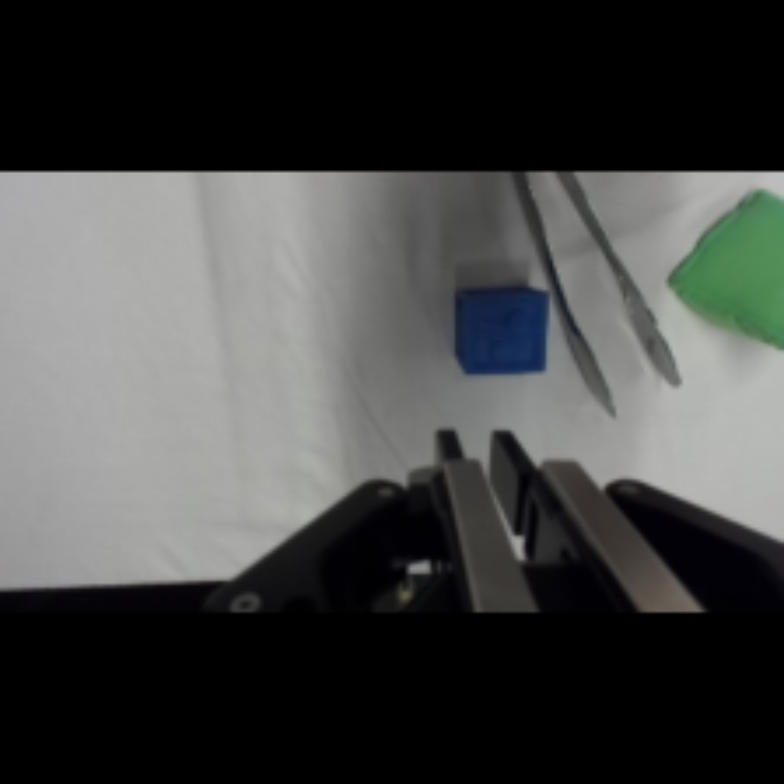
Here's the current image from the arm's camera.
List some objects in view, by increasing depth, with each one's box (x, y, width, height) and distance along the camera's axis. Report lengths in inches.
1. blue cube: [455, 287, 95, 87]; 11.6 in
2. green cloth: [668, 192, 116, 158]; 12.1 in
3. metal tongs: [511, 172, 171, 244]; 13.1 in

